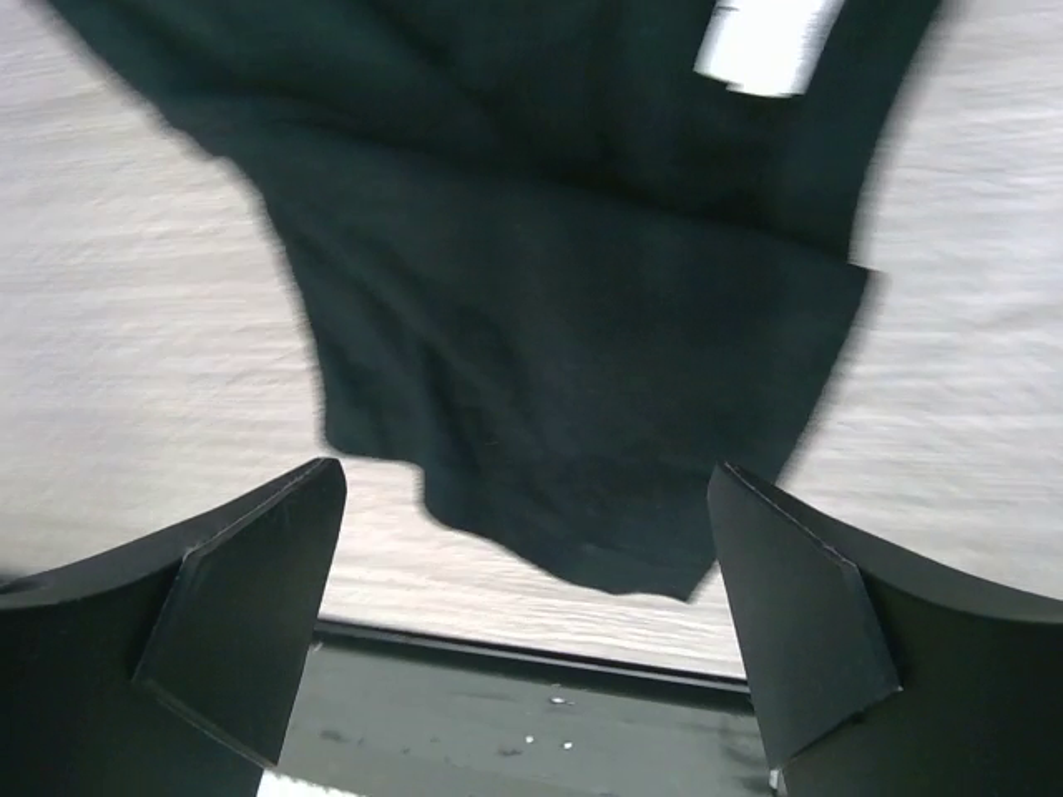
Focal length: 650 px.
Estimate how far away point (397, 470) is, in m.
0.263
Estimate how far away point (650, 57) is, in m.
0.177
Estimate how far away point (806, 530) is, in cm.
9.9
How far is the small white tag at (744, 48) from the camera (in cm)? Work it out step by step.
True size: about 3.1 cm
Opposite edges: (700, 48), (821, 48)
Apparent size = 821 - 700 = 121 px
Depth = focal length * true size / apparent size = 650 * 3.1 / 121 = 16.7 cm
